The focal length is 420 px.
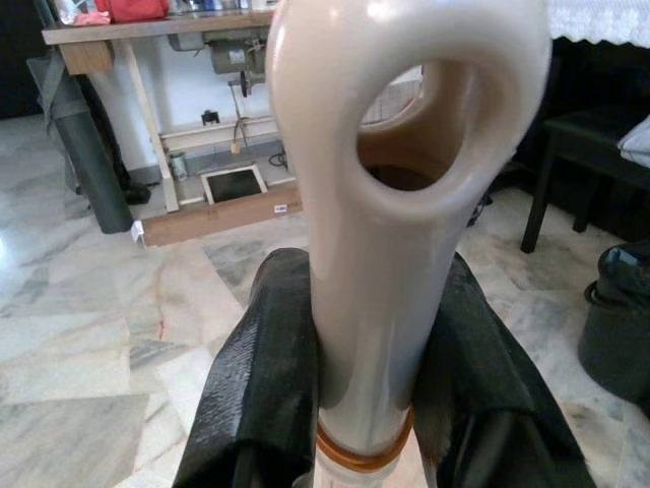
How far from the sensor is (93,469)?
2.756ft

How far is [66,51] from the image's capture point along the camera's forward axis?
1225 millimetres

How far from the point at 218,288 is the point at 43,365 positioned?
48.3 centimetres

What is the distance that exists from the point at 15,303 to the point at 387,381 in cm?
154.4

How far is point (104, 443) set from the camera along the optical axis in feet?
2.896

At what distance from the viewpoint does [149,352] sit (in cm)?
107.8

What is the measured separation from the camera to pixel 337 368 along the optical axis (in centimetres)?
7.0

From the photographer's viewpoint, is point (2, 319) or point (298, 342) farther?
point (2, 319)

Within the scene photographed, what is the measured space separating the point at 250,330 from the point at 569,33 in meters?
1.351

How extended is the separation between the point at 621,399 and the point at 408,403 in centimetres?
108.9

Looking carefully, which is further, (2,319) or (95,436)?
(2,319)

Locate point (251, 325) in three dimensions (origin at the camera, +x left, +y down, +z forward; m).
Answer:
(0.012, 0.013, 0.066)

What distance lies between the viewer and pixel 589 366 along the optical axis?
0.950 m

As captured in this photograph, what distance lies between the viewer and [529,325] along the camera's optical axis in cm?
109.3

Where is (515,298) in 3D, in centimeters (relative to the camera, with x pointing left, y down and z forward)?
(-53.2, 16.2, 117.9)

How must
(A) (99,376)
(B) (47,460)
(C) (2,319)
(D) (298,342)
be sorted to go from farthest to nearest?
(C) (2,319) > (A) (99,376) > (B) (47,460) > (D) (298,342)

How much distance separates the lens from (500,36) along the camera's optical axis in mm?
50

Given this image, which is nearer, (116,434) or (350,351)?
(350,351)

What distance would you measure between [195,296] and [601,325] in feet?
3.459

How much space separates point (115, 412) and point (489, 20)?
110.8 cm

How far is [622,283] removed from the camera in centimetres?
85.7

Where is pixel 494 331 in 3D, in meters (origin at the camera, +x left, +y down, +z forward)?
(-0.026, 0.014, 0.066)

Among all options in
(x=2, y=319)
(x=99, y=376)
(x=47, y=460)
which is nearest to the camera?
(x=47, y=460)
